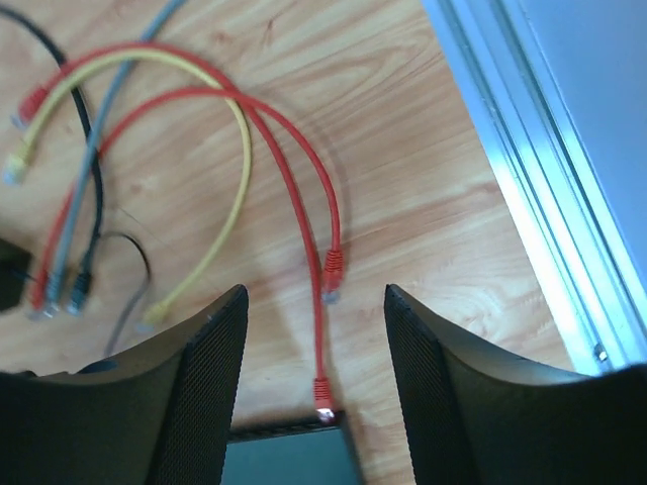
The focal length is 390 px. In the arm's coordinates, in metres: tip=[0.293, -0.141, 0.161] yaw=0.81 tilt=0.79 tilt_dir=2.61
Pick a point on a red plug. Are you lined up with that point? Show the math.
Red plug: at (334, 268)
Where the gripper would land if lowered vertically: (362, 249)
Offset right in the picture ≈ -0.018 m
Offset up in the picture ≈ -0.012 m
Picture right, in the arm's axes = (cos(yaw), sin(yaw)) = (cos(0.81), sin(0.81)) = (0.689, 0.724)
Picture up, in the arm's axes = (-sin(yaw), cos(yaw)) = (-0.724, 0.689)
Move = offset right × picture right + offset up × picture up = -0.018 × (0.689, 0.724) + (-0.012) × (-0.724, 0.689) = (-0.004, -0.021) m
Goal = tip + move = (0.293, -0.141) + (-0.004, -0.021) = (0.289, -0.162) m
Distance to move = √((-0.004)² + (-0.021)²) = 0.021 m
Lined up (within 0.02 m)? 0.021 ≥ 0.02, so no
